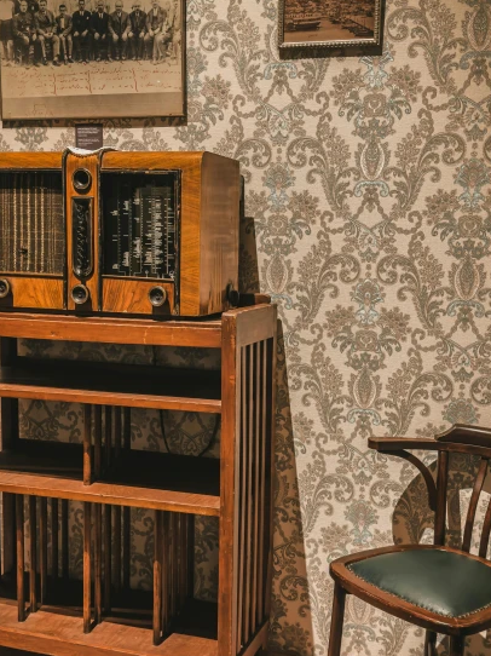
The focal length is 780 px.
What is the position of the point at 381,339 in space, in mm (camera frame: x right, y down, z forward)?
(381, 32, 2191)

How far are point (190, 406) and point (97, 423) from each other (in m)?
0.37

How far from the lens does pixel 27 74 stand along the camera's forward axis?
2.42 m

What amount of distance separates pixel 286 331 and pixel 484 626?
3.21 feet

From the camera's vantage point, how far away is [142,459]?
2307mm

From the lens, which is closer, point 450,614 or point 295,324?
point 450,614

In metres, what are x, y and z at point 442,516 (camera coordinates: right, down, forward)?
(0.52, 0.49, 2.04)

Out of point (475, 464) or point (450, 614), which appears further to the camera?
point (475, 464)

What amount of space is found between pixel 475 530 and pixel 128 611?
1011mm

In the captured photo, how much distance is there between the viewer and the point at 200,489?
6.70 feet

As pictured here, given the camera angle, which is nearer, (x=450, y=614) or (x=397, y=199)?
(x=450, y=614)

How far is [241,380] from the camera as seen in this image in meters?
1.91

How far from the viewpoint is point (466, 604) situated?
1635mm

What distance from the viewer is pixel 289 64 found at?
219 centimetres

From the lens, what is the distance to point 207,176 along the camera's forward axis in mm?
1926

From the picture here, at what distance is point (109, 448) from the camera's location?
2.23m

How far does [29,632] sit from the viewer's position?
2.11 meters

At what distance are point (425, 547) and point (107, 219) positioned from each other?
1163 millimetres

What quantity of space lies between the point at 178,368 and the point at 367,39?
1.07m

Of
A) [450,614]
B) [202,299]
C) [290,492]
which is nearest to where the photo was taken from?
[450,614]

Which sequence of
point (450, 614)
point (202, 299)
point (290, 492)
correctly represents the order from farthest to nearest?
point (290, 492)
point (202, 299)
point (450, 614)

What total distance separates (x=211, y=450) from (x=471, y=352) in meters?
0.82

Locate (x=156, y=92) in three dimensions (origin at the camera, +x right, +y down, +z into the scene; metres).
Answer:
(-0.26, -0.69, 2.31)
